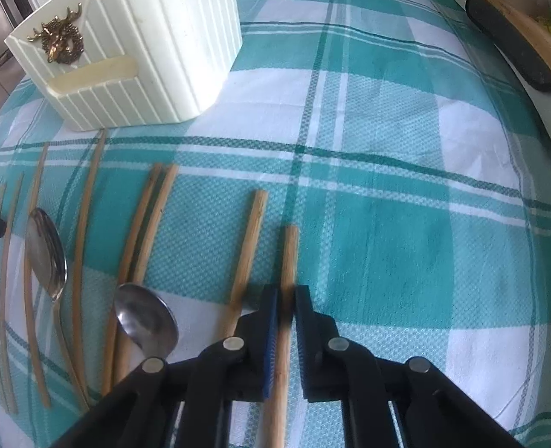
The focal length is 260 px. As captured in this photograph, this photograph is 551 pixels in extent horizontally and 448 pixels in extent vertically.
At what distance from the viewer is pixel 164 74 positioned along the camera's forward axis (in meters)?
0.126

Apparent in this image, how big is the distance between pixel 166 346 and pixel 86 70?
0.173m

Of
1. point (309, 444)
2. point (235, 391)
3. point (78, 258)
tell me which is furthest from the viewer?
point (78, 258)

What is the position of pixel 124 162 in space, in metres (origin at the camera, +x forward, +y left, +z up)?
(0.159, 0.106, 0.043)

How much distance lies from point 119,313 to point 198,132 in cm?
12.1

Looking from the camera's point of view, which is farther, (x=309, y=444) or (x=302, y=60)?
(x=302, y=60)

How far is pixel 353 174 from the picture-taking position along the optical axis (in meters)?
0.145

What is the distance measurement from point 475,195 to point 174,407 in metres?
0.194

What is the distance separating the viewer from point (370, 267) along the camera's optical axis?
0.126 m

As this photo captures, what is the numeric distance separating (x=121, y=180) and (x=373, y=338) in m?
0.179

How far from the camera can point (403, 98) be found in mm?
165

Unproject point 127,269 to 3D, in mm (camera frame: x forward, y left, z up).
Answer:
(131, 85, -26)

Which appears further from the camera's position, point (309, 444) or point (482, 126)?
point (482, 126)

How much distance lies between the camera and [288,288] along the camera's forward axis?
0.405 feet

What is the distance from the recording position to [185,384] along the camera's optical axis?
66 millimetres

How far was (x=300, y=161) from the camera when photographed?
0.492ft

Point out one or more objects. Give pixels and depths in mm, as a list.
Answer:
- teal plaid tablecloth (397, 141): 152 mm
- worktop (397, 226): 133 mm
- cream holder (153, 34): 100 mm

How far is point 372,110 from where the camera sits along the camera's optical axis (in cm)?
16.1
